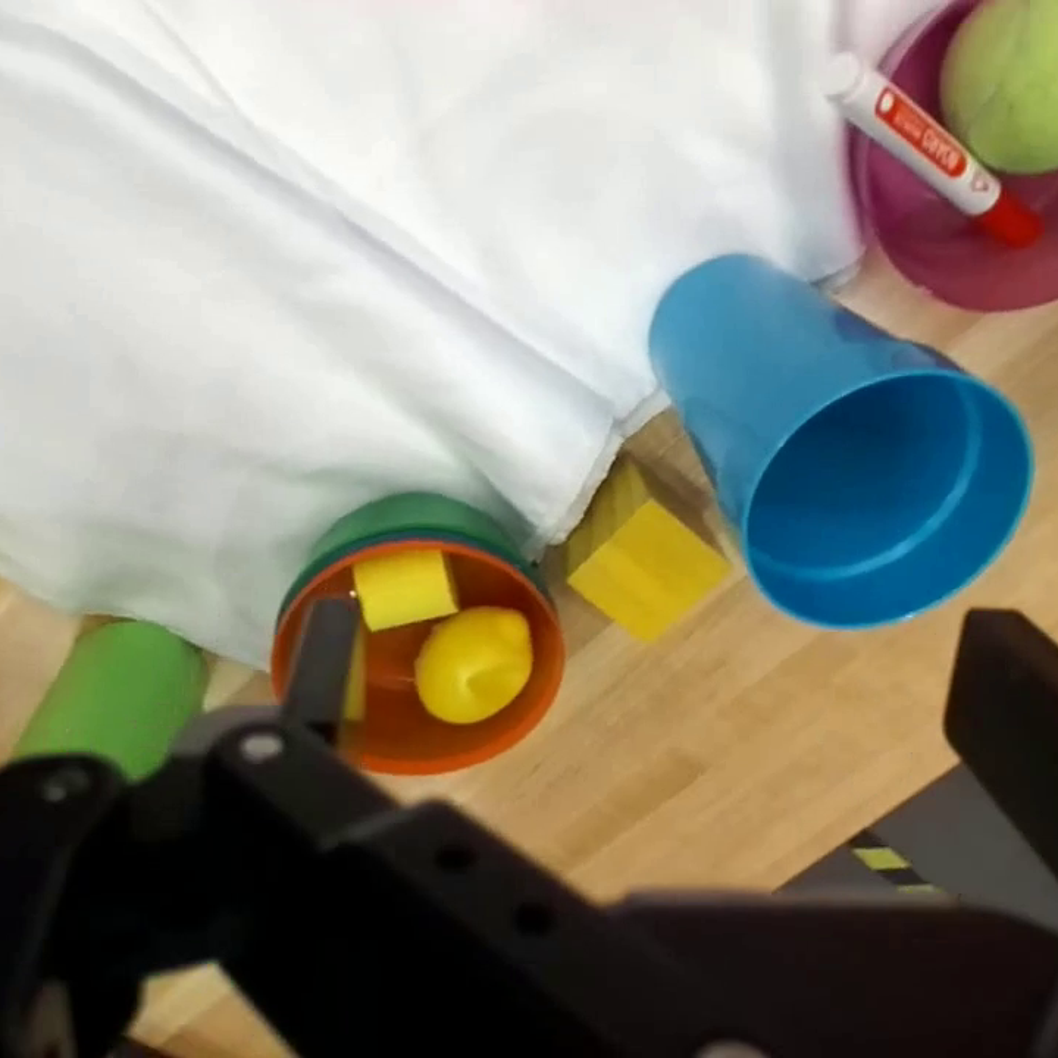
which farther the yellow block or the green ball = yellow block
which farther the upright light blue cup or the lemon = lemon
which farther the red-capped marker or the orange bowl = orange bowl
the yellow block measured width (m) = 0.060
true width of the lemon (m) = 0.050
